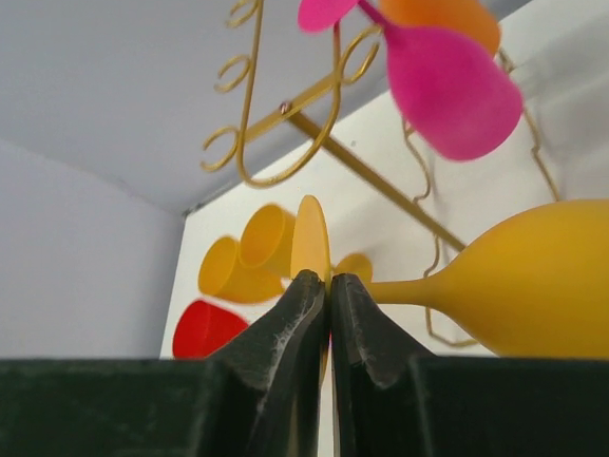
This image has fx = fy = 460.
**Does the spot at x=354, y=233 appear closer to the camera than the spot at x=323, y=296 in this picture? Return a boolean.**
false

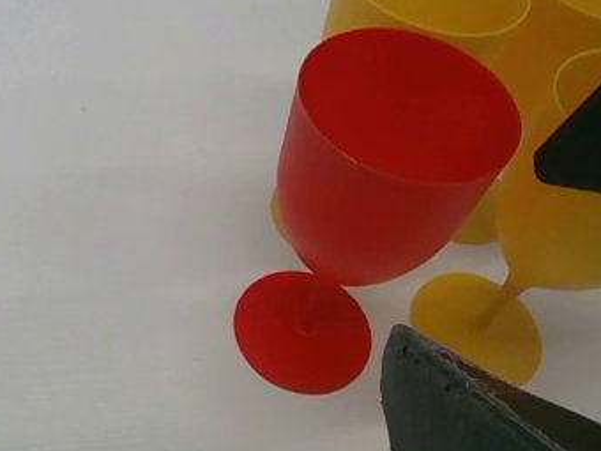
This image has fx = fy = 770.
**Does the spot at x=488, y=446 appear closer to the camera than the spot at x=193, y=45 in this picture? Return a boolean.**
true

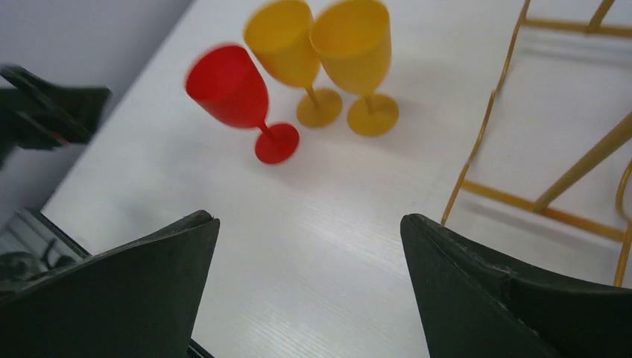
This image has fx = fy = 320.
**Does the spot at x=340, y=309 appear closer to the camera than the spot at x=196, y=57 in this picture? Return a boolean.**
true

